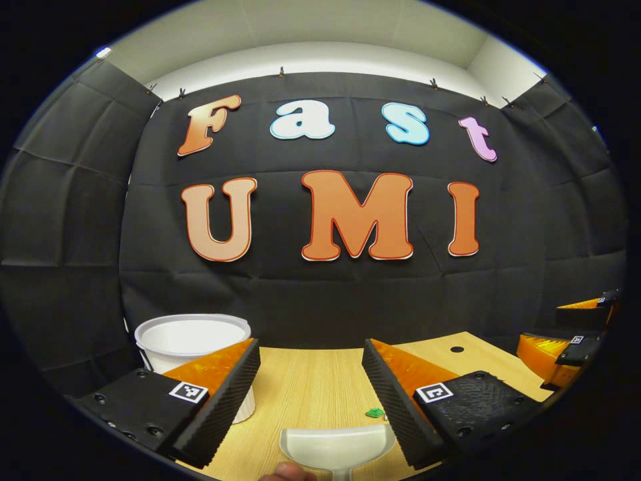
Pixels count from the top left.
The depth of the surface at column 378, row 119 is 63 cm.
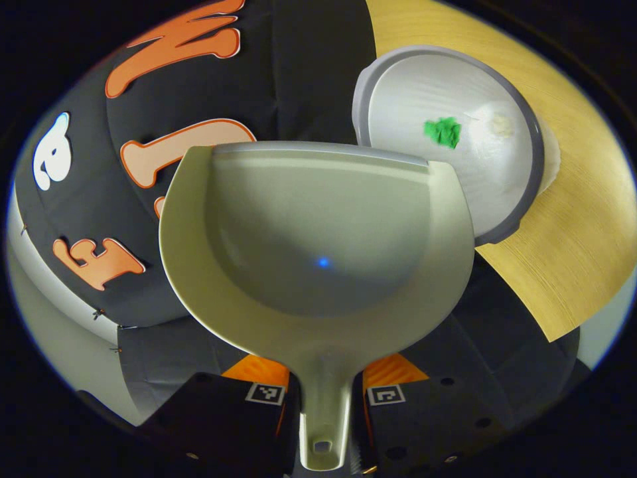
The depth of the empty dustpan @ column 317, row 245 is 15 cm.
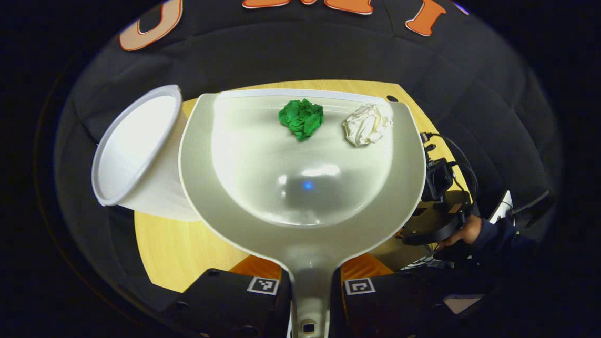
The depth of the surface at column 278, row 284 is 7 cm.
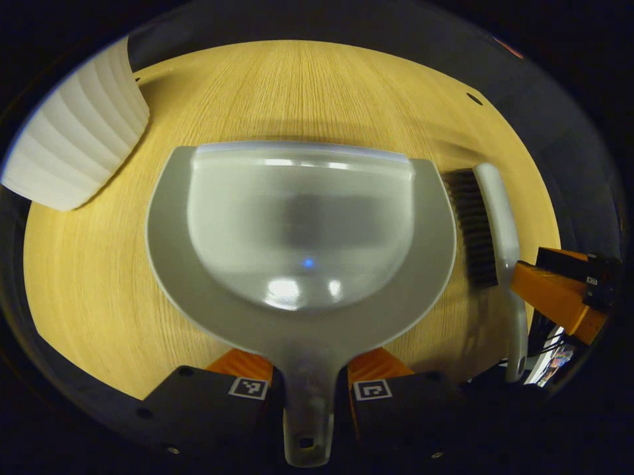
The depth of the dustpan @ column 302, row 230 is 14 cm.
